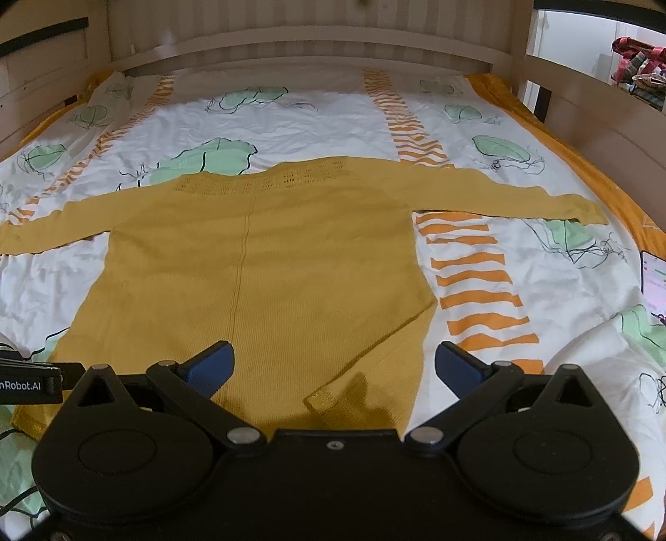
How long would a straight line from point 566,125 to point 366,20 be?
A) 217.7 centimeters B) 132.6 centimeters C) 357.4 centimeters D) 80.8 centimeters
D
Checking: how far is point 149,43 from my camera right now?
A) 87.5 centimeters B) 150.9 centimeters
A
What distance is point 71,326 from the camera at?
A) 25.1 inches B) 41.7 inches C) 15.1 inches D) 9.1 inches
D
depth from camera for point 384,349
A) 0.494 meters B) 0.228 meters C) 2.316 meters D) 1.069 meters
B
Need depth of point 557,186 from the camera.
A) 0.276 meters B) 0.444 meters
B
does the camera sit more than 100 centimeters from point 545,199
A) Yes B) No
B
